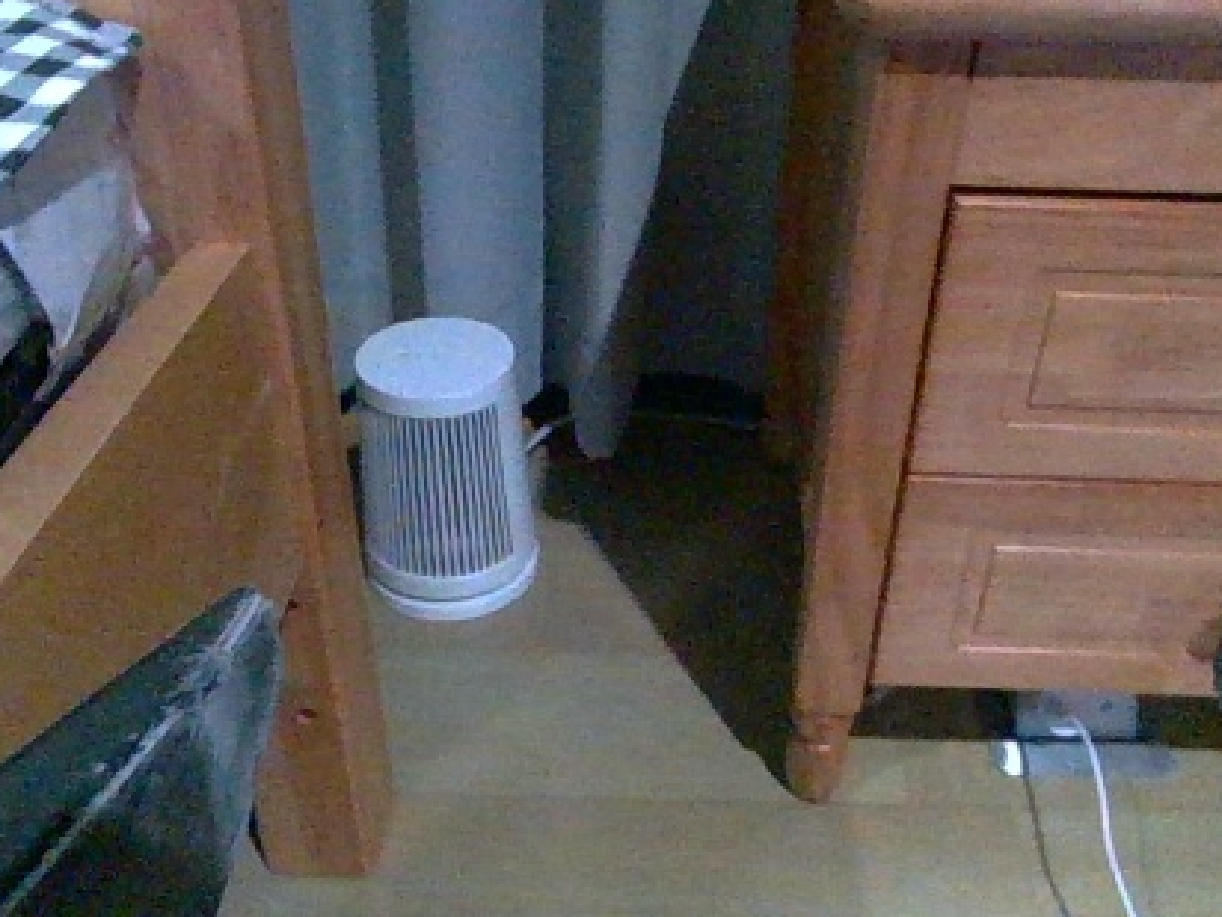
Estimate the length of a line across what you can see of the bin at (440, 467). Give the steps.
Actual size ≈ 22.2 cm
Edge pixels: (434, 315), (457, 617)
Size in pixels = √((457 − 434)² + (617 − 315)²) = 303 px
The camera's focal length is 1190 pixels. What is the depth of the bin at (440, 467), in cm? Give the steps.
Depth = focal length × actual size ÷ size in pixels = 1190 × 22.2 ÷ 303 = 87.2 cm
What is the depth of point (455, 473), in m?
0.832
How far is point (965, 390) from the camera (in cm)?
53.6
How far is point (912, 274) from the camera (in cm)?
51.1
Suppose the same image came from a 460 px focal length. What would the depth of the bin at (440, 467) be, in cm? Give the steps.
Depth = focal length × actual size ÷ size in pixels = 460 × 22.2 ÷ 303 = 33.7 cm
